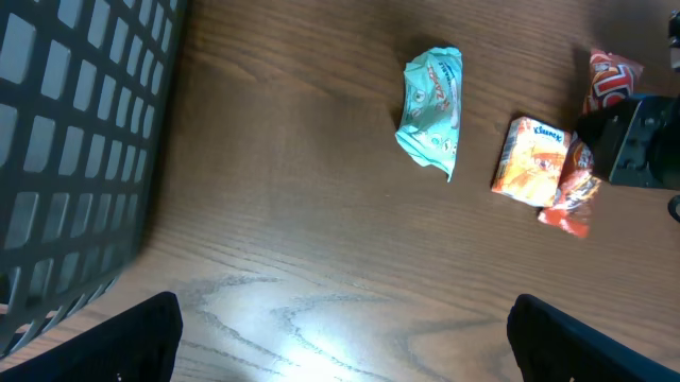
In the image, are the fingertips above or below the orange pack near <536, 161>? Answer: The fingertips appear below the orange pack near <536, 161> in the image.
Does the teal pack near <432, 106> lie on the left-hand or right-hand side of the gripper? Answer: I'd say right.
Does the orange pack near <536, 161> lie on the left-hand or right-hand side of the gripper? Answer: I'd say right.
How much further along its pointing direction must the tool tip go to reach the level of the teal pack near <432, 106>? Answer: Roughly 23.7 centimeters.
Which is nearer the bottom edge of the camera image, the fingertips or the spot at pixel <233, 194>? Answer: The fingertips are closer to the bottom edge than the spot at pixel <233, 194>.
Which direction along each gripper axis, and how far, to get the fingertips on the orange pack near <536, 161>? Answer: Go 17.9 centimeters right, 4.3 centimeters down and 22.7 centimeters forward.
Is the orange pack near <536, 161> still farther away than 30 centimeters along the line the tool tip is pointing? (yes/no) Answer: No
